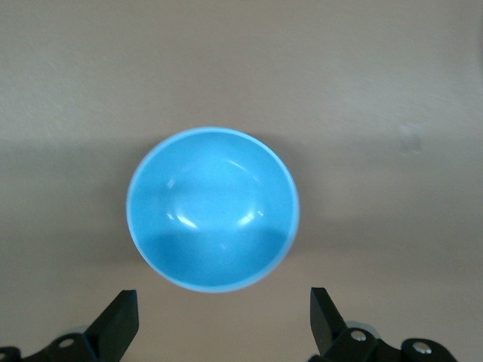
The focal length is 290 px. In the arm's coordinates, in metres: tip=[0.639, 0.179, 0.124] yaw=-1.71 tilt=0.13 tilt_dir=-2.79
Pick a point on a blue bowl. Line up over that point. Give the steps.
Blue bowl: pixel (212, 207)
Spot straight below the gripper: (225, 226)
Error right in the image ≈ -0.012 m
Error up in the image ≈ 0.019 m
Image right, in the arm's axes = (cos(yaw), sin(yaw)) = (cos(-1.71), sin(-1.71)) = (-0.139, -0.990)
Image up, in the arm's axes = (-sin(yaw), cos(yaw)) = (0.990, -0.139)
Move = error right * image right + error up * image up = -0.012 * (-0.139, -0.990) + 0.019 * (0.990, -0.139) = (0.020, 0.009) m
Target = tip + move = (0.639, 0.179) + (0.020, 0.009) = (0.659, 0.188) m
Distance to move = sqrt(0.020^2 + 0.009^2) = 0.022 m
Already lined up (within 0.02 m)? 0.022 >= 0.02, so no
